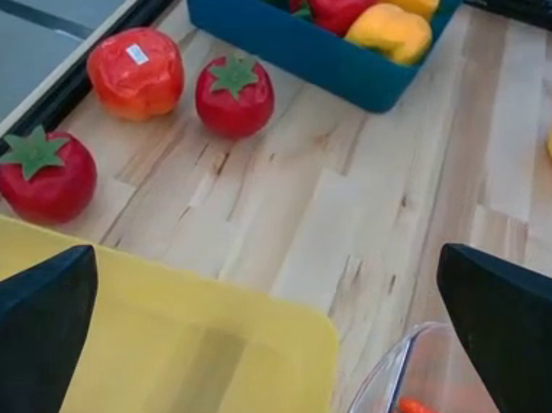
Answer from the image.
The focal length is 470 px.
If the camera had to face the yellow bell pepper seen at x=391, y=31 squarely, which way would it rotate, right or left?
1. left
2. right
2

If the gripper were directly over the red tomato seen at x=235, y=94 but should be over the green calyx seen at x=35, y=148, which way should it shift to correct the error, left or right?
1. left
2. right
1

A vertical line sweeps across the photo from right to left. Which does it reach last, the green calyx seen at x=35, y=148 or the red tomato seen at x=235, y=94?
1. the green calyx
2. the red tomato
1

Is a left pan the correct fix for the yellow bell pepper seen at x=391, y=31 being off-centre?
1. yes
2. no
2

